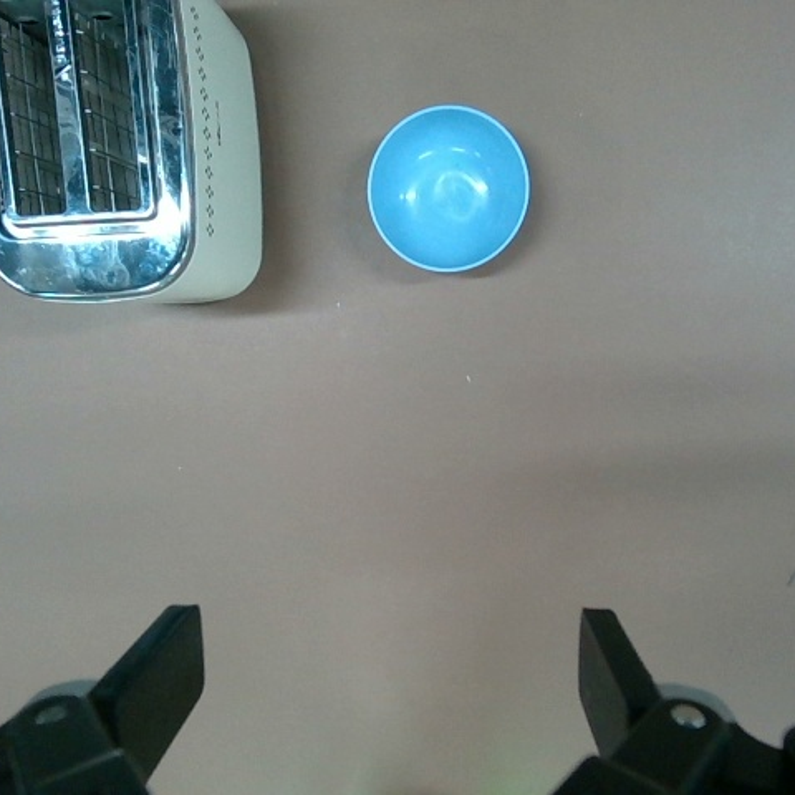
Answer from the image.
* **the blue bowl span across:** 13.7 centimeters
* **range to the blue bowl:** 56.8 centimeters
